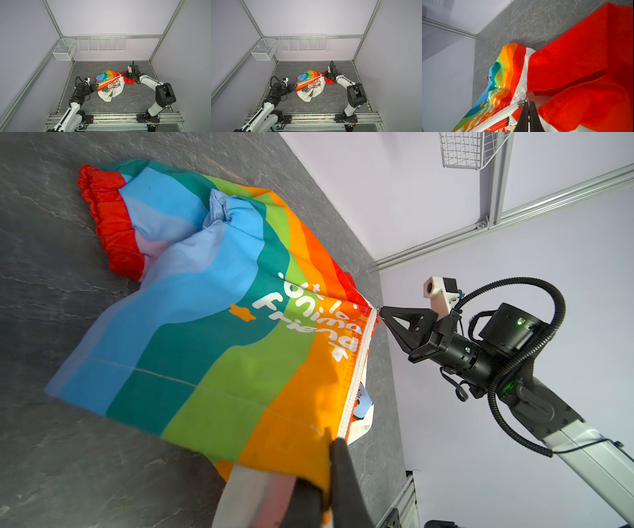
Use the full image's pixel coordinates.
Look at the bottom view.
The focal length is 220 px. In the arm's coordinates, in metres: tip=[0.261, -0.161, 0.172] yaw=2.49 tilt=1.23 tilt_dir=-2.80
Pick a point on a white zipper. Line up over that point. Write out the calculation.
White zipper: at (358, 372)
Going straight down, the gripper lands at: (146, 450)
Error right in the picture ≈ 0.029 m
Error up in the picture ≈ 0.039 m
Picture right, in the arm's axes = (cos(yaw), sin(yaw)) = (cos(2.49), sin(2.49)) = (-0.795, 0.606)
Picture up, in the arm's axes = (-sin(yaw), cos(yaw)) = (-0.606, -0.795)
Move = error right × picture right + error up × picture up = 0.029 × (-0.795, 0.606) + 0.039 × (-0.606, -0.795) = (-0.047, -0.013) m
Goal = tip + move = (0.261, -0.161) + (-0.047, -0.013) = (0.214, -0.174) m
Length of the move = √((-0.047)² + (-0.013)²) = 0.049 m
Lined up to begin with (within 0.02 m)? 0.049 ≥ 0.02, so no
